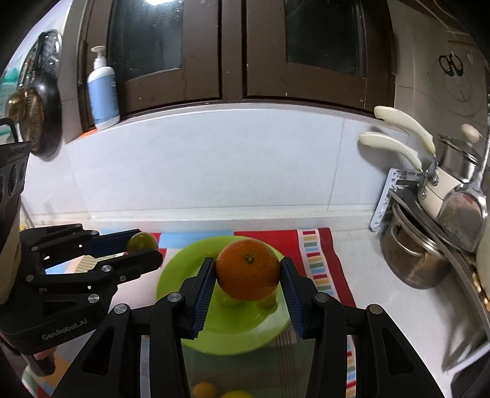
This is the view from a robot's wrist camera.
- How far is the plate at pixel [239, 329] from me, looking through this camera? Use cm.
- I'd say 21.9 cm.
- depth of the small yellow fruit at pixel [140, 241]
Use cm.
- I'd estimate 13.4 cm.
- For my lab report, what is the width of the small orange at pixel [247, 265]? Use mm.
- I'd estimate 39 mm.
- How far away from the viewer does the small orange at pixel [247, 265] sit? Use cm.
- It's 10.5 cm away.
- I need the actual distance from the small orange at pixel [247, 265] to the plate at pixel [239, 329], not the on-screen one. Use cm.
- Just about 17.4 cm.
